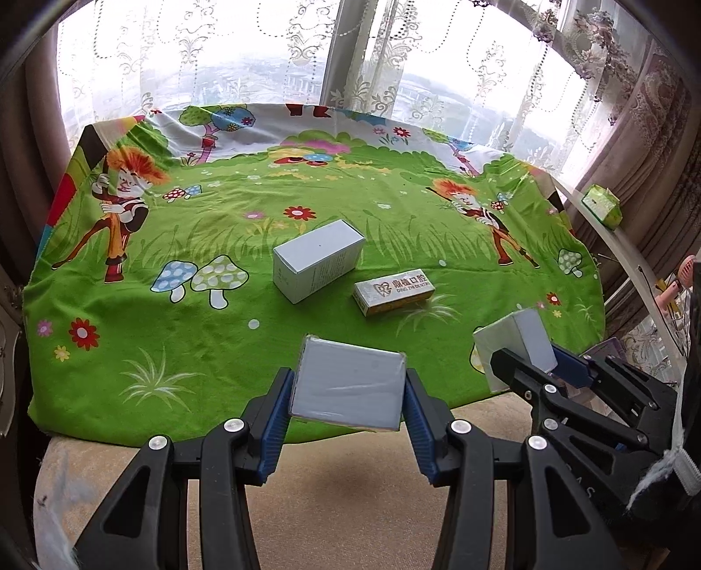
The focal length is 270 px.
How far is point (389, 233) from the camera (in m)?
0.332
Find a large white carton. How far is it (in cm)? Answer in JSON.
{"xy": [316, 265], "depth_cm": 22.2}
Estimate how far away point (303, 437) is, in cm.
17.4
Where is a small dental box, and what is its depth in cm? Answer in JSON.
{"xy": [394, 292], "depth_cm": 25.0}
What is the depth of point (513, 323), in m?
0.134
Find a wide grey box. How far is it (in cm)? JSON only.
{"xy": [348, 386], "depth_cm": 10.0}
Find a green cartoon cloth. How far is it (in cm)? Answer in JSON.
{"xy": [394, 211], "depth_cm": 37.4}
